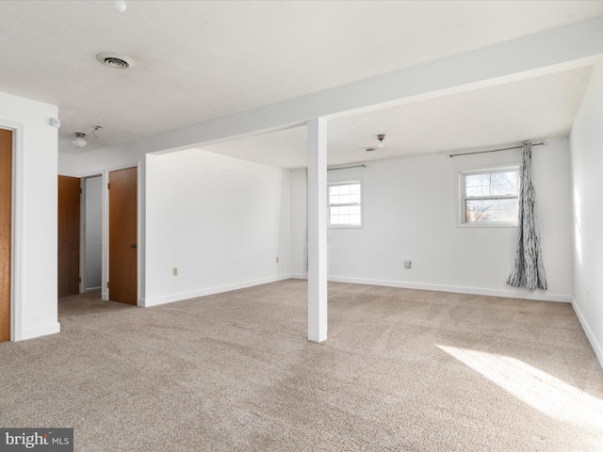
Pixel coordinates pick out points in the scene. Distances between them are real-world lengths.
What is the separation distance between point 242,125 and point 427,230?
385 cm

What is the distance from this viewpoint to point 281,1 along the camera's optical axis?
2.10 m

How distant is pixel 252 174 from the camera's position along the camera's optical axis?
6914mm

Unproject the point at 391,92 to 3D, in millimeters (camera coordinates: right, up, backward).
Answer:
(756, 1120, -3041)

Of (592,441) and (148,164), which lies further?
(148,164)

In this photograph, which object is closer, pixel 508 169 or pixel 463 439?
pixel 463 439

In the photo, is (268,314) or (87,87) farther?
(268,314)

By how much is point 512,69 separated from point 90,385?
364 centimetres

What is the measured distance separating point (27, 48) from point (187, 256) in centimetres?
346

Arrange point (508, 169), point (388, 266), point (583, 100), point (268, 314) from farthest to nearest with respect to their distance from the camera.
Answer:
point (388, 266) → point (508, 169) → point (268, 314) → point (583, 100)

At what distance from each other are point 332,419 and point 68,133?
501 cm

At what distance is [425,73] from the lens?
2.88m

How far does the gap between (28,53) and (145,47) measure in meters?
0.90

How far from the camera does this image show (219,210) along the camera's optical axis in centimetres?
615

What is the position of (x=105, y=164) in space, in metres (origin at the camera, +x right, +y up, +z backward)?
(-3.13, 0.98, -5.76)

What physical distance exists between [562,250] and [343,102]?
4151 mm

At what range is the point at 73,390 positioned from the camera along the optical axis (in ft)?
7.96

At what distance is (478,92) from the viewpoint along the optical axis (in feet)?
11.2

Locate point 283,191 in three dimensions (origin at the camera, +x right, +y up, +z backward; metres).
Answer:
(-0.39, 0.73, -7.73)

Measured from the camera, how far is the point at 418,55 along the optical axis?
2.73m

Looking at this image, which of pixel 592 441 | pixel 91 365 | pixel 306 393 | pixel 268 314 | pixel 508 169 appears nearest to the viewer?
pixel 592 441

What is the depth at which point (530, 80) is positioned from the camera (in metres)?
3.16

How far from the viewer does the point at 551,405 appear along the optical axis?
222cm
